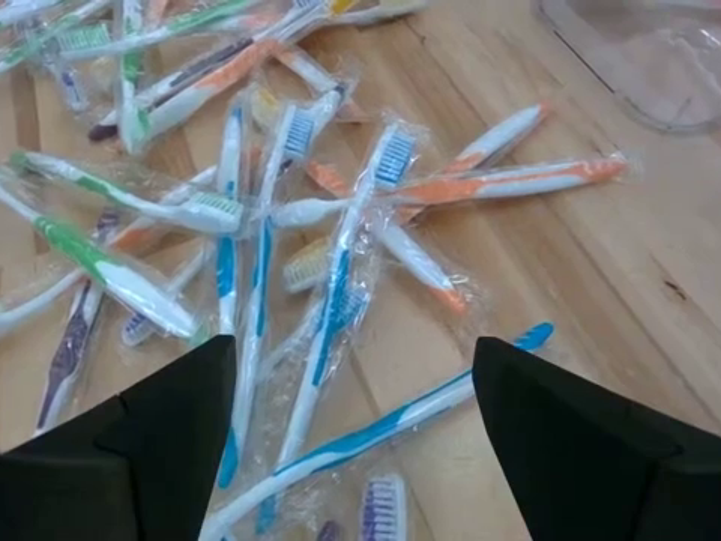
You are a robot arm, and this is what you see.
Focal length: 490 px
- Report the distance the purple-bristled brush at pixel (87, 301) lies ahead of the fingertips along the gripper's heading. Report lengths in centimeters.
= 12.5
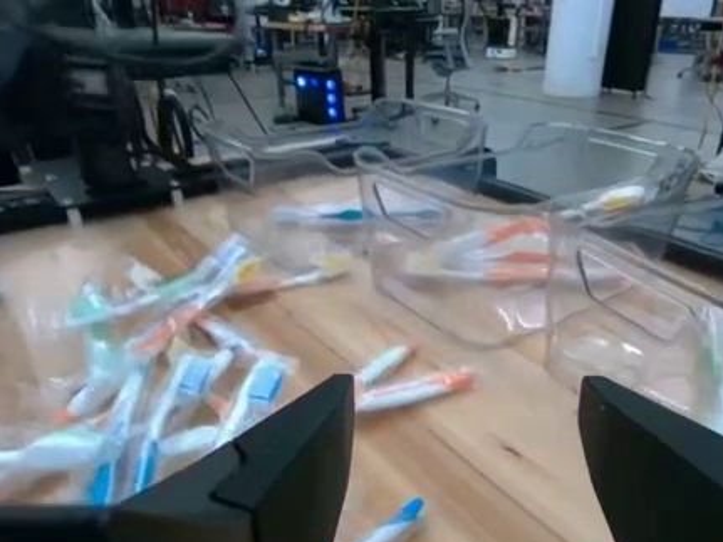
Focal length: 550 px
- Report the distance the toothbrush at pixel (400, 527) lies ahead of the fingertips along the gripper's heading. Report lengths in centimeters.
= 9.3
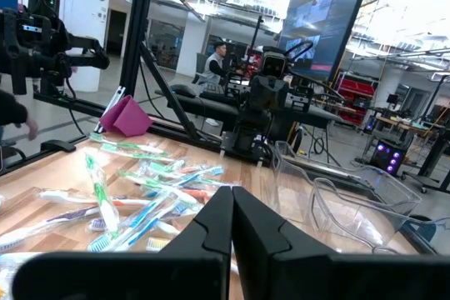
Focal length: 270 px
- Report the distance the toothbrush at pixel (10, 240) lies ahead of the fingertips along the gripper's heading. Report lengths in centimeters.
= 14.2
